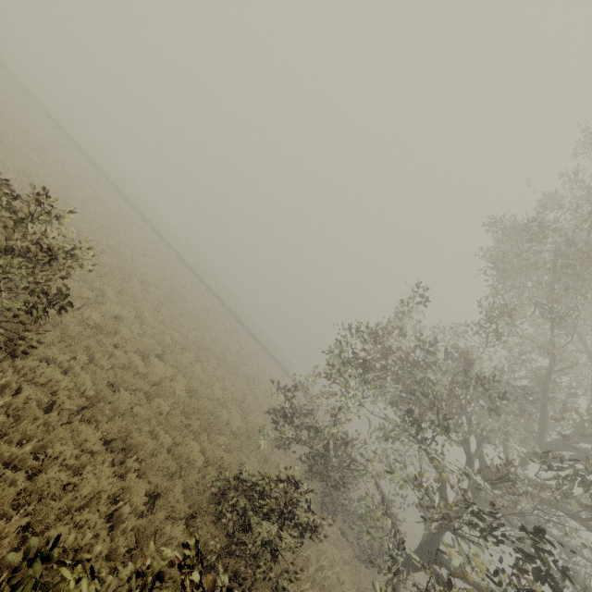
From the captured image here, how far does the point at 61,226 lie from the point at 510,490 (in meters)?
11.3

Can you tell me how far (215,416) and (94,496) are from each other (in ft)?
22.0

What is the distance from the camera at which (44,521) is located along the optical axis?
452 centimetres

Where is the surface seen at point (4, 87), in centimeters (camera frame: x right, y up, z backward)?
(-2092, 1495, -2122)

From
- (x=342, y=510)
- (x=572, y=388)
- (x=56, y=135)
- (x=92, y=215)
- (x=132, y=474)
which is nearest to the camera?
(x=132, y=474)

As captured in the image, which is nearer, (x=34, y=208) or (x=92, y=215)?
(x=34, y=208)

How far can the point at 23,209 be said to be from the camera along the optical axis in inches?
207

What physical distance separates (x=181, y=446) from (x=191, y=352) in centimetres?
585

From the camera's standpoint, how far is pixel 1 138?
13.8 m

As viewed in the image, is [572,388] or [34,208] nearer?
[34,208]

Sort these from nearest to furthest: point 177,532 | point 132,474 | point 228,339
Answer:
1. point 177,532
2. point 132,474
3. point 228,339

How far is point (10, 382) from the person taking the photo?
18.8ft

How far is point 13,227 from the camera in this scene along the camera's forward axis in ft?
17.7

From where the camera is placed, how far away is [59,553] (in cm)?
291

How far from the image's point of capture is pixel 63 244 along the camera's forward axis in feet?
17.4

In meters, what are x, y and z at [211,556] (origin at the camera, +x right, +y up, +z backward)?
(-1.78, -5.47, -6.22)

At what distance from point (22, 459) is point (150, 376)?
5044 mm

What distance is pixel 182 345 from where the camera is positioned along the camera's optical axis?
1512 centimetres

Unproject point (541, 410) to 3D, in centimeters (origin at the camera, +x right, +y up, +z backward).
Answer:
(850, -396, -1025)

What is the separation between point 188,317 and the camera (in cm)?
1897

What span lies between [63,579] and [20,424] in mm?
3918

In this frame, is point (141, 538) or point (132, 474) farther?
point (132, 474)
